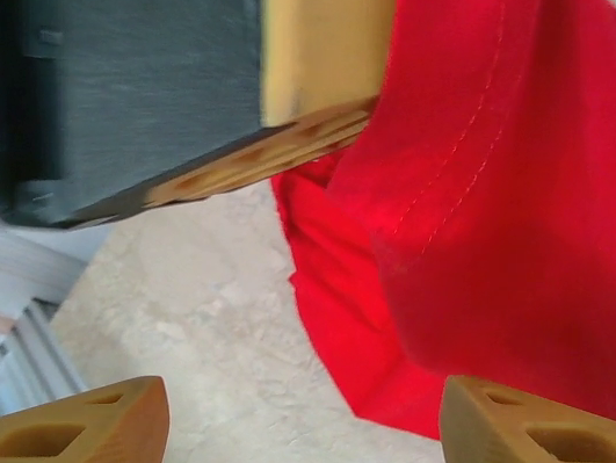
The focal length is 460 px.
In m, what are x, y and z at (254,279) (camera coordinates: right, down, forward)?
(-0.051, 0.045, 0.437)

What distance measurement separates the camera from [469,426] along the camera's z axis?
0.081 metres

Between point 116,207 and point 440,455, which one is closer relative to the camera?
point 116,207

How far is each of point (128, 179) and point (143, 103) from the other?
1.0 centimetres

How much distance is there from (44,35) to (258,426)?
1.185ft

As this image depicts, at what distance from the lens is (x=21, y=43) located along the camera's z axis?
6.9cm

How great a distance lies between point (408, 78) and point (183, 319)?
43.8 cm

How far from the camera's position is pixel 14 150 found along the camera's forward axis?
0.239 ft

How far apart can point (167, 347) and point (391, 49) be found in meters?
0.450

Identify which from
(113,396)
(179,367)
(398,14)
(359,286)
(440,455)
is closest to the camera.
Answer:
(398,14)

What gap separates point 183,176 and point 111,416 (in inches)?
1.61

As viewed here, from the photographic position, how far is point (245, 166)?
0.074 meters

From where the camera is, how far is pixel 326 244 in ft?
1.277

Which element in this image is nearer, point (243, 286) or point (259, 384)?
point (259, 384)

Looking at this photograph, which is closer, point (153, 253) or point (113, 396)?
point (113, 396)

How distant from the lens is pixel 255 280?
0.436m

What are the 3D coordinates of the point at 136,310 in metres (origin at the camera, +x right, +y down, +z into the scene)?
(-0.191, 0.088, 0.504)

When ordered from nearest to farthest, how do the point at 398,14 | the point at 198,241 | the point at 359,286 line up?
the point at 398,14 → the point at 359,286 → the point at 198,241

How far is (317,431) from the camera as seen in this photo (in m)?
0.348

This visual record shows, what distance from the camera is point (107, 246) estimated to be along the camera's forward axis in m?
0.579

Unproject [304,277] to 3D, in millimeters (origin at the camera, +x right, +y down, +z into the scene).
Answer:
(-3, 39, 389)

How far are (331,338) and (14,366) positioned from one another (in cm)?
46.1

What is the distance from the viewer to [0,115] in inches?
2.83
